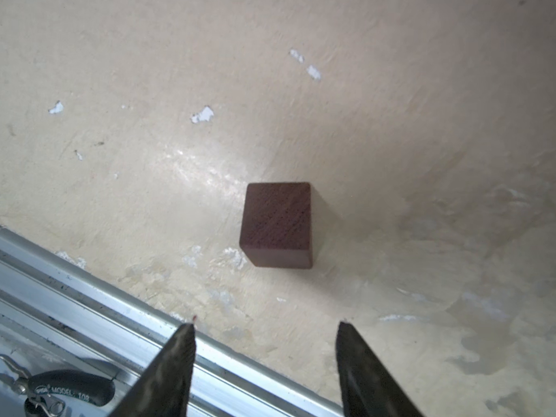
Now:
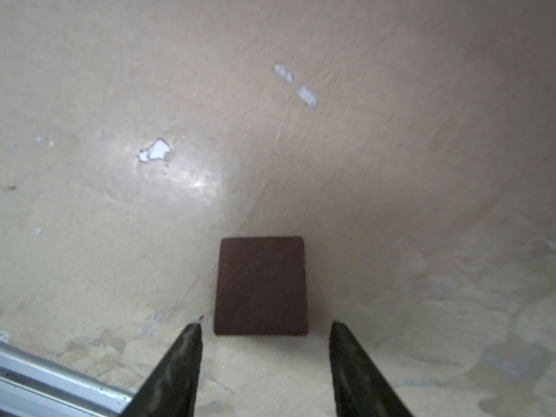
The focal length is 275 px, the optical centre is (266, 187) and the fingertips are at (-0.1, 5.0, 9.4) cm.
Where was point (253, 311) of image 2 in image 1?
[269, 231]
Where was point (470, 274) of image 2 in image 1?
[445, 217]
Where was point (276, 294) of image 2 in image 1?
[286, 220]
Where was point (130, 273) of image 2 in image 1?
[178, 211]
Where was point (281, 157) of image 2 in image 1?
[294, 119]
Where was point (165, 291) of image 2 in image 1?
[203, 227]
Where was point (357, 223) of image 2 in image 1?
[351, 172]
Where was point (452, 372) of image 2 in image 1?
[435, 308]
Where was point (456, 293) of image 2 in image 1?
[435, 234]
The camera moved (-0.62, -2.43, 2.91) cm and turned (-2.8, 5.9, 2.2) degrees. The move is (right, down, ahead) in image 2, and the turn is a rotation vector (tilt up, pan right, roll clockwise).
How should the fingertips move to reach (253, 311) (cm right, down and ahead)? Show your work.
Match in image 1: (269, 231)
Lens distortion: small
With the camera's turn undone = (269, 231) rotated by (2.8, -5.9, -2.2) degrees = (242, 218)
Disparity in y = 218 - 311 = -93 px
Pixels from centre = 218 - 187 = 31 px
Depth = (focal length * move down - pixels from centre * move ahead) / disparity = (275 * (-2.43) - 31 * 2.91) / (-93) = (-668.25 - 90.21) / (-93) = -758.46 / (-93) = 8.2 cm
Right of the camera: about -0.4 cm
Down from the camera: about 3.5 cm
Offset = (right, down, depth) - fingertips = (-0.4, 3.5, 8.2) - (-0.1, 5.0, 9.4) = (-0.3, -1.5, -1.2) cm
Between the fingers? no
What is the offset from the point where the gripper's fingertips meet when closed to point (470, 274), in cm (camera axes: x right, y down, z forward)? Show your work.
Match in image 1: (445, 217)
Lens distortion: small
With the camera's turn undone = (445, 217) rotated by (2.8, -5.9, -2.2) degrees = (407, 196)
Disparity in y = 196 - 274 = -78 px
Pixels from centre = 196 - 187 = 9 px
Depth = (focal length * move down - pixels from centre * move ahead) / disparity = (275 * (-2.43) - 9 * 2.91) / (-78) = (-668.25 - 26.19) / (-78) = -694.44 / (-78) = 8.9 cm
Right of the camera: about 6.6 cm
Down from the camera: about 2.6 cm
Offset = (right, down, depth) - fingertips = (6.6, 2.6, 8.9) - (-0.1, 5.0, 9.4) = (6.7, -2.4, -0.5) cm
Between the fingers? no
